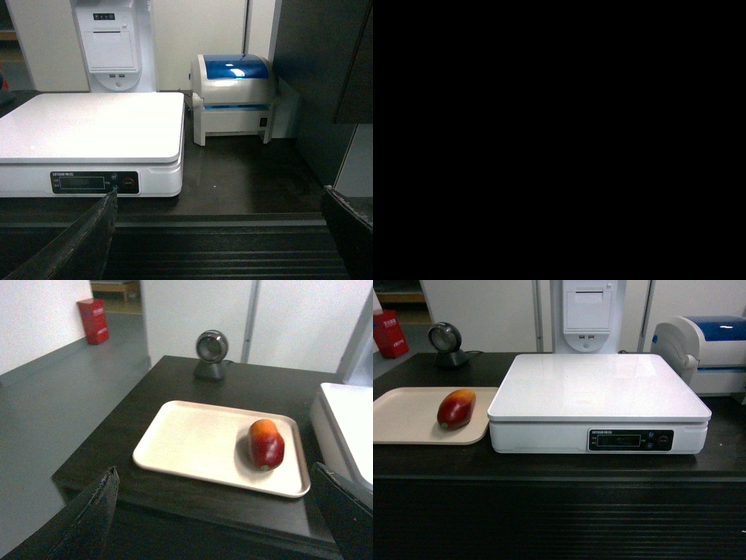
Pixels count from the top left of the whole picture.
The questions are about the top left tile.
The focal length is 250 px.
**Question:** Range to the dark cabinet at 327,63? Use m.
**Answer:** Maybe 0.289 metres.

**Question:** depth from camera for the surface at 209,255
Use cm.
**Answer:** It's 41.5 centimetres away.

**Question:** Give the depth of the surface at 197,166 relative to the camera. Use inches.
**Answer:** That's 19.2 inches.

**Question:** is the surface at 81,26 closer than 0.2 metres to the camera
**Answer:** No

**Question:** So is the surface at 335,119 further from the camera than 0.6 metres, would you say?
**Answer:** No

